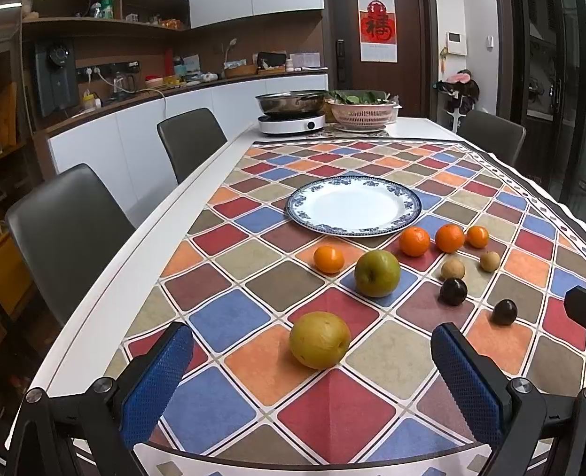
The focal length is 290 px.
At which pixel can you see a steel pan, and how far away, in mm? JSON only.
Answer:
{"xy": [291, 111], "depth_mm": 930}

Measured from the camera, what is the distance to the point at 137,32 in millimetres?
1346

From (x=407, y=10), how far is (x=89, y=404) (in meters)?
2.912

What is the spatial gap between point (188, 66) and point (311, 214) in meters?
2.391

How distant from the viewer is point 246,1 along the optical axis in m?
1.564

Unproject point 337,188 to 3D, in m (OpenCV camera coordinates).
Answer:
(0.081, -0.092, 0.523)

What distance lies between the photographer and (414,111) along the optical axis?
7.608ft

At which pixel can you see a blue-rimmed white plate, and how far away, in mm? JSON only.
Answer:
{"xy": [397, 198], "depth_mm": 465}

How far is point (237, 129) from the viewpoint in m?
2.113

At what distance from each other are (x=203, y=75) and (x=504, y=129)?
6.969 ft

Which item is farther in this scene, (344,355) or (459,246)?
(459,246)

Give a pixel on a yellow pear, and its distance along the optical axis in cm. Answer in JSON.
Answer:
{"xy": [320, 339], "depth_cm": 20.5}

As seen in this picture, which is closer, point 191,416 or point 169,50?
point 191,416

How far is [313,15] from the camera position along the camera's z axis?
178.2 cm

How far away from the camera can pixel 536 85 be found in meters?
1.567

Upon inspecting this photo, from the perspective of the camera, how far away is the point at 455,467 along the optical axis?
0.130 m

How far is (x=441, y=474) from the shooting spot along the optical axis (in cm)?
12.8

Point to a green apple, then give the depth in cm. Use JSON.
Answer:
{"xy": [377, 274], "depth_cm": 26.8}

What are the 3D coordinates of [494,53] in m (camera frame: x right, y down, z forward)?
(1.425, -1.359, 1.390)

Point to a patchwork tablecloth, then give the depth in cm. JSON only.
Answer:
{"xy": [240, 313], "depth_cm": 29.0}

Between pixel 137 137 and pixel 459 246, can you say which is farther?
pixel 137 137

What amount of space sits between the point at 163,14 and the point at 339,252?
2484 millimetres
